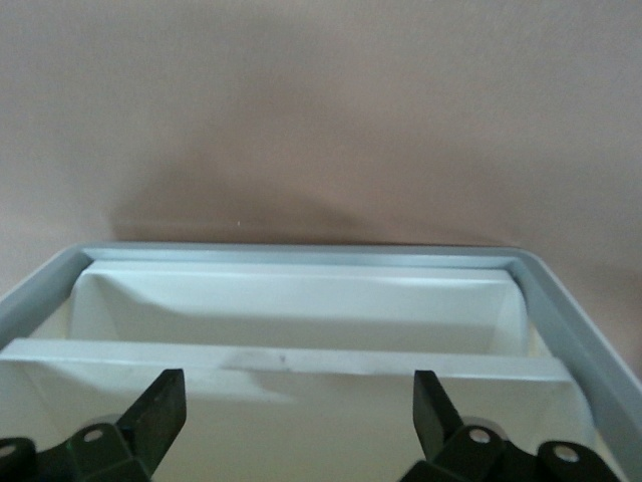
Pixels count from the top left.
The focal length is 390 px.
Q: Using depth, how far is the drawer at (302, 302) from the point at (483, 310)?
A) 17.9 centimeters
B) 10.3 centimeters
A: B)
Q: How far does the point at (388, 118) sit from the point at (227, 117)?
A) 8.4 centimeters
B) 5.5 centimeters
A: A)
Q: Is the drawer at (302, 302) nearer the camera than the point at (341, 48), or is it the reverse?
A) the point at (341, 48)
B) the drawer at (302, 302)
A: A)
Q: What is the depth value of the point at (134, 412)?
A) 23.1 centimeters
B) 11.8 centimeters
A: B)
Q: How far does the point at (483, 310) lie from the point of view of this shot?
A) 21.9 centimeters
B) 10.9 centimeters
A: A)
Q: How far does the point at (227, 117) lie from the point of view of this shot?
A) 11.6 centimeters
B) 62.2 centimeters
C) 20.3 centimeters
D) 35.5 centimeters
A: C)
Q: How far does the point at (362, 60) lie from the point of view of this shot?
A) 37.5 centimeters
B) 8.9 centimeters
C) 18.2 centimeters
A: C)
